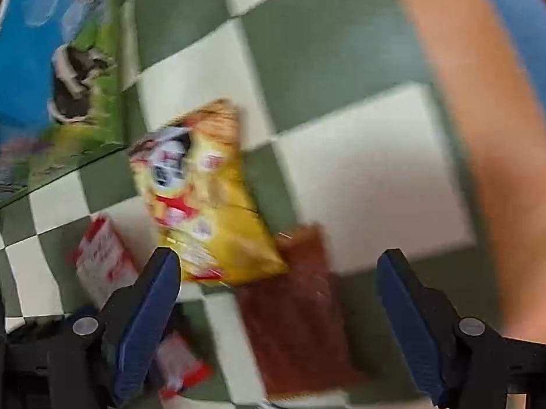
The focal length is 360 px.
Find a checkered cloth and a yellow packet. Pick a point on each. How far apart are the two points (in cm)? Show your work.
Checkered cloth: at (258, 0), depth ≈ 19.2 cm
Yellow packet: at (186, 166), depth ≈ 18.9 cm
Offset across the image ≈ 10.2 cm
Depth offset = 19.2 - 18.9 = 0.3 cm
Straight-line distance = sqrt(offset across the image^2 + depth offset^2) = sqrt(10.2^2 + 0.3^2) = 10.2 cm
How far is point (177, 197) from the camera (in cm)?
19.1
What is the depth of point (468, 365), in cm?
6.2
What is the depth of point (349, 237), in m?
0.17
